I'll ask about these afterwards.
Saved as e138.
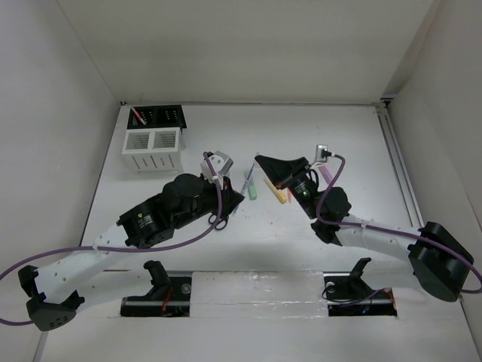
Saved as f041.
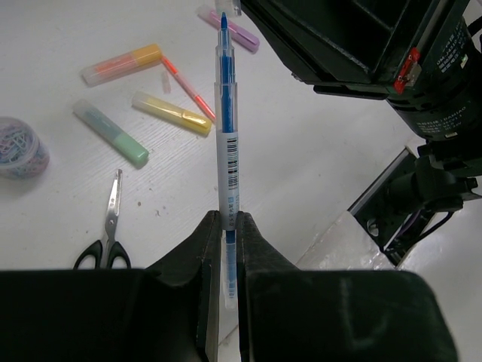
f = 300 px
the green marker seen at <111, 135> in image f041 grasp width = 24 millimeters.
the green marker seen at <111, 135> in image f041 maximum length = 124 millimeters.
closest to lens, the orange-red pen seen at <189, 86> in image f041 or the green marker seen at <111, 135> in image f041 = The green marker.
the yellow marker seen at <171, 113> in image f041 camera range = 429 millimeters.
